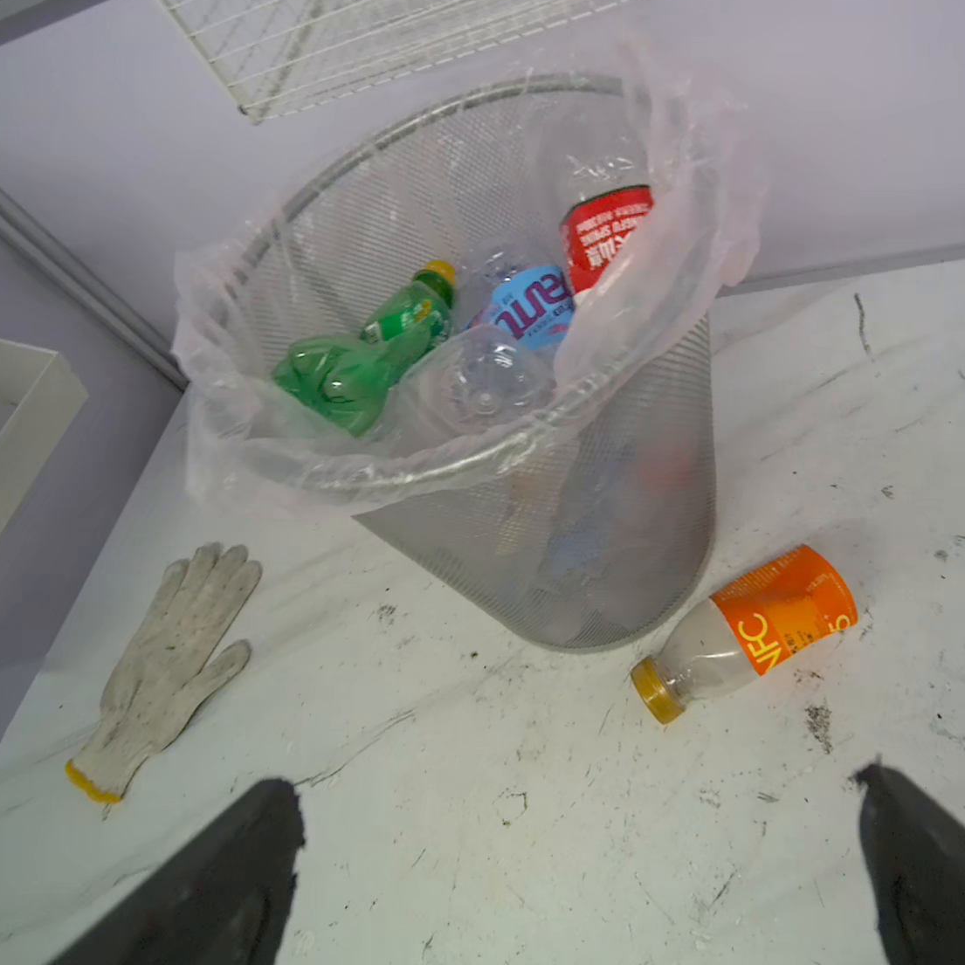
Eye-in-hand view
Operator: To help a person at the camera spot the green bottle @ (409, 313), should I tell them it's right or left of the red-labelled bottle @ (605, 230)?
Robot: left
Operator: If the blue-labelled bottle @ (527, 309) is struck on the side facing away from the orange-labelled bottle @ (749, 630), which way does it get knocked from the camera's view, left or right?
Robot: right
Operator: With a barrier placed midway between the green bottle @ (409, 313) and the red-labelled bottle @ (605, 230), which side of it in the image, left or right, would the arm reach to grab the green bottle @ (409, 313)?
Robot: left
